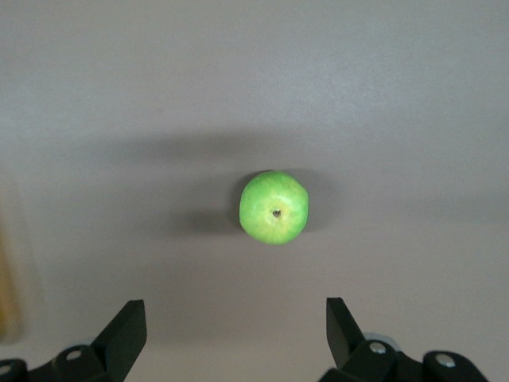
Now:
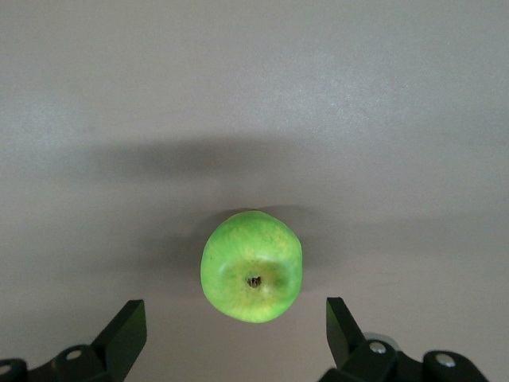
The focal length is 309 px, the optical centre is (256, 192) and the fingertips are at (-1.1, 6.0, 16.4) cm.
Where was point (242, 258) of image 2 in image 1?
[269, 197]
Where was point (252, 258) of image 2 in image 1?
[276, 197]
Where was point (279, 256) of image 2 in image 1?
[293, 197]
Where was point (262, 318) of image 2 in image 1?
[281, 239]
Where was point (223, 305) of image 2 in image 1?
[255, 229]
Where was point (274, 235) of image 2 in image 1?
[290, 184]
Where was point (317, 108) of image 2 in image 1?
[322, 100]
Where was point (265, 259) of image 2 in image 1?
[284, 198]
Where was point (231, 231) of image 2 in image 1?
[262, 181]
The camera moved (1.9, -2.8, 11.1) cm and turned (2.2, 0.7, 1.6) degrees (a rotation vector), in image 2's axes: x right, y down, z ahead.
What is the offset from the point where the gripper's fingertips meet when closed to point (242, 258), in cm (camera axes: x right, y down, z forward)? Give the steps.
In image 1: (269, 197)
Lens distortion: small
Without the rotation = (269, 197) rotated by (-2.2, -0.7, -1.6) degrees = (266, 209)
Parallax in y = 209 - 258 = -49 px
Pixels from centre = 209 - 192 = 17 px
Depth = (focal length · move down - pixels from centre · move ahead) / parallax = (309 · (-2.8) - 17 · 11.1) / (-49) = (-865.2 - 188.7) / (-49) = -1053.9 / (-49) = 21.5 cm
Right of the camera = (x - centre x) · depth / focal length = (242 - 256) · 21.5 / 309 = -1.0 cm
Down from the camera = (y - centre y) · depth / focal length = (258 - 192) · 21.5 / 309 = 4.6 cm
From the fingertips = (right, down, depth) - fingertips = (-1.0, 4.6, 21.5) - (-1.1, 6.0, 16.4) = (0.1, -1.4, 5.1) cm
Between the fingers? no
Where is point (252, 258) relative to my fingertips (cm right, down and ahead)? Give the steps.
In image 1: (276, 197)
Lens distortion: small
Without the rotation = (276, 197) rotated by (-2.2, -0.7, -1.6) degrees = (273, 208)
Parallax in y = 208 - 258 = -50 px
Pixels from centre = 208 - 192 = 16 px
Depth = (focal length · move down - pixels from centre · move ahead) / parallax = (309 · (-2.8) - 16 · 11.1) / (-50) = (-865.2 - 177.6) / (-50) = -1042.8 / (-50) = 20.9 cm
Right of the camera = (x - centre x) · depth / focal length = (252 - 256) · 20.9 / 309 = -0.3 cm
Down from the camera = (y - centre y) · depth / focal length = (258 - 192) · 20.9 / 309 = 4.5 cm
From the fingertips = (right, down, depth) - fingertips = (-0.3, 4.5, 20.9) - (-1.1, 6.0, 16.4) = (0.8, -1.5, 4.5) cm
Between the fingers? no
